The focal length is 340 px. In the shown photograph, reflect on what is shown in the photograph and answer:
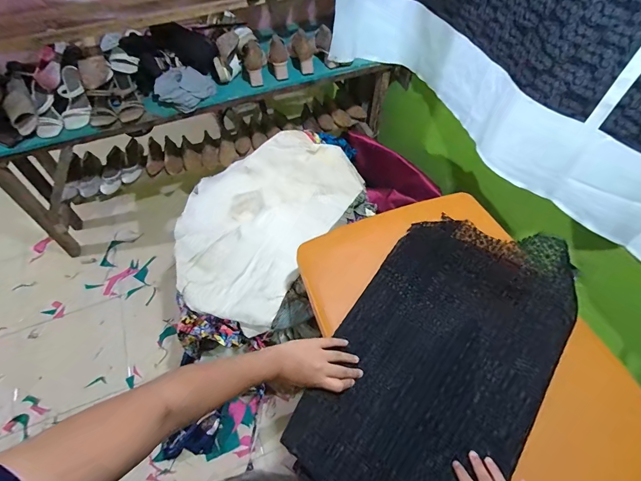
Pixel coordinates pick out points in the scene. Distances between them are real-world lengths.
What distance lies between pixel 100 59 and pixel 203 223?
31.93 inches

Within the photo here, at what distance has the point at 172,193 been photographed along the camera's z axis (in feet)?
6.29

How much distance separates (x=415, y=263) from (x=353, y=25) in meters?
1.08

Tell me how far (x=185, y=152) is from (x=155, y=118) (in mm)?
372

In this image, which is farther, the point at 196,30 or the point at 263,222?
the point at 196,30

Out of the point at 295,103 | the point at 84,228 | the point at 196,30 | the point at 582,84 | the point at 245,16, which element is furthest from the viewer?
the point at 295,103

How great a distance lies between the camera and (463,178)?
141.8cm

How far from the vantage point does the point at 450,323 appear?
0.63 meters

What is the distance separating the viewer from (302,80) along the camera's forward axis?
138.0 cm

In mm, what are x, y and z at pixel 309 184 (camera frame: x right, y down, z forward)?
(-33, -166, 1008)

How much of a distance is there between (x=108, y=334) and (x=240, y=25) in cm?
137.5

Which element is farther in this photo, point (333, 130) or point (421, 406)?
point (333, 130)

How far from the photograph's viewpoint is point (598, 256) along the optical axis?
3.373 feet

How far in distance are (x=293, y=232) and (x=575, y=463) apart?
28.55 inches

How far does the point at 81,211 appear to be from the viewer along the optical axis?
176.8 cm

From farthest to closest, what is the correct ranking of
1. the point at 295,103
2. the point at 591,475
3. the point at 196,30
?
the point at 295,103, the point at 196,30, the point at 591,475

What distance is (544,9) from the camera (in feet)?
2.65

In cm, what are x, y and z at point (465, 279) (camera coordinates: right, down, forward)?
(28.6, 7.7, 68.1)

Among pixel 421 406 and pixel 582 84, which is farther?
pixel 582 84

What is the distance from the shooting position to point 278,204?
96.5cm

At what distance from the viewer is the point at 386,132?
1.71 metres

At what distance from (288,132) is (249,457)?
3.613 ft

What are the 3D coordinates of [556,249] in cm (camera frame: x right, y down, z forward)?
(46.0, 1.8, 67.1)
